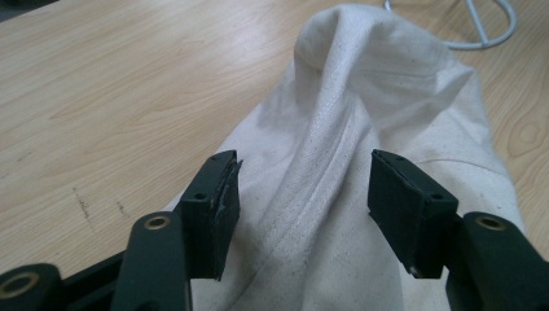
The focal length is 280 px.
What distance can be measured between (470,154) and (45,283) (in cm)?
19.7

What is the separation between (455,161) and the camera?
16.5 cm

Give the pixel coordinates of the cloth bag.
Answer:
[361, 130]

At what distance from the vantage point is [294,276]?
0.105m

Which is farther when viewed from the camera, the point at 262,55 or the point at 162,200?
the point at 262,55

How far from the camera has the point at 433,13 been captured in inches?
12.24

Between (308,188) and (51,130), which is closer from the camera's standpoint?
(308,188)

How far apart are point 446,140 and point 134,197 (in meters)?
0.211

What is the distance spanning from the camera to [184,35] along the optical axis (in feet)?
0.975

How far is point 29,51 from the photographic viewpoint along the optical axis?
288 millimetres

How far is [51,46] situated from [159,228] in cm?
33.6

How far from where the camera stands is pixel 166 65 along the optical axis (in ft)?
0.894

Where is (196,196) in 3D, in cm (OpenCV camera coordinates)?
(-2.1, 1.1, 7.4)

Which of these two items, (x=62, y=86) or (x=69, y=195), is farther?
(x=62, y=86)

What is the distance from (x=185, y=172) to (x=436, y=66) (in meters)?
0.182

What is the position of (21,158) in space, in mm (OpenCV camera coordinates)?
(-199, 2, 219)

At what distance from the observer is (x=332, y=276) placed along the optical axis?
115mm

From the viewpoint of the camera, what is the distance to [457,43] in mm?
278
